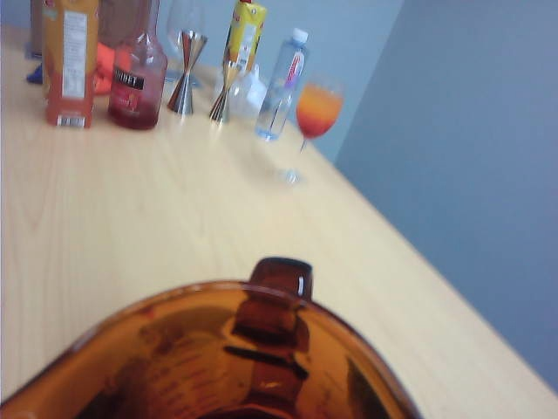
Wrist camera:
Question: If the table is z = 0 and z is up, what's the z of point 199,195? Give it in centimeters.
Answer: 0.0 centimetres

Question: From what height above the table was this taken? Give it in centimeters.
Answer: 33.4 centimetres

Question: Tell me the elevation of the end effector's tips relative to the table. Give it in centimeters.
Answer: 25.4 centimetres

